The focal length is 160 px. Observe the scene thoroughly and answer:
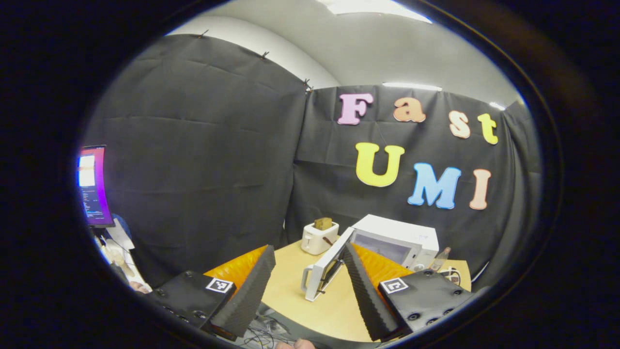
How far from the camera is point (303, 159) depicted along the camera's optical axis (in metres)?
1.226

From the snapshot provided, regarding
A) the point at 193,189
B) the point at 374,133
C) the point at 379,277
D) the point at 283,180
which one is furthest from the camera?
the point at 283,180

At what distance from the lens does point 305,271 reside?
16.15 inches

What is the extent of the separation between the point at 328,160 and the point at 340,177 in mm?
177

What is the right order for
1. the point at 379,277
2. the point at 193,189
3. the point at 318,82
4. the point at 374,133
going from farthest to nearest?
the point at 318,82
the point at 374,133
the point at 193,189
the point at 379,277

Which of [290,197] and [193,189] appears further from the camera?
[290,197]

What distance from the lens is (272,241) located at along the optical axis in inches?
43.99

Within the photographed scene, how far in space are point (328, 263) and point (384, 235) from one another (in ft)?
0.987

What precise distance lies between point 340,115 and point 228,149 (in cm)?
88.5

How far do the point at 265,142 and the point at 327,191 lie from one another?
60.0cm

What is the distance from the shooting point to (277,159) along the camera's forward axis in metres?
1.092

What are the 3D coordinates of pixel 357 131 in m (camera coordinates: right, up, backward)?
(0.342, 0.386, -1.062)

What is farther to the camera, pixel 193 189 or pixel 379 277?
pixel 193 189

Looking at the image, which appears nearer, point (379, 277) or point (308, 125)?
point (379, 277)

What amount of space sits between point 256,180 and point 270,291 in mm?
754

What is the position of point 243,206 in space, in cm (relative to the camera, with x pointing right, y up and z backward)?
(-43.5, -21.3, -91.4)

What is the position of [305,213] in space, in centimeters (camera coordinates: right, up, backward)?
(-4.7, -32.1, -118.9)

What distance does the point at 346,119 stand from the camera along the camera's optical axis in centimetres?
111.7

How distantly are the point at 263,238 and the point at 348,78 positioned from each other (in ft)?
10.743

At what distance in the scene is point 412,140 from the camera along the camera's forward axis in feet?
2.830

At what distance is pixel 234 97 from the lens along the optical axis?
755mm

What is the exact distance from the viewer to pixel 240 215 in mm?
900

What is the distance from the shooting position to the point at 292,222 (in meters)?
1.238
